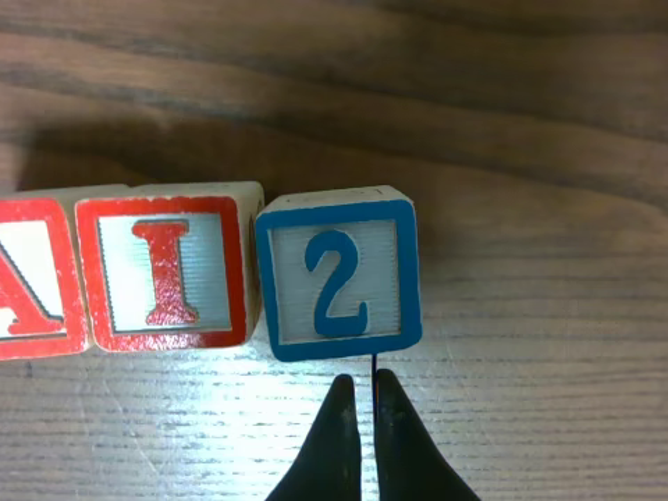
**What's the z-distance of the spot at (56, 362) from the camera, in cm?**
12.0

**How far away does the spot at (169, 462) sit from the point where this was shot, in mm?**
126

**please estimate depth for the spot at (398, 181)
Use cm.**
11.1

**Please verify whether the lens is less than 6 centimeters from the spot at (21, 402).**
nope

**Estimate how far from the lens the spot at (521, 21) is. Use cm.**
10.3

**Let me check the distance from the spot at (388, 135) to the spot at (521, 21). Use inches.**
1.6

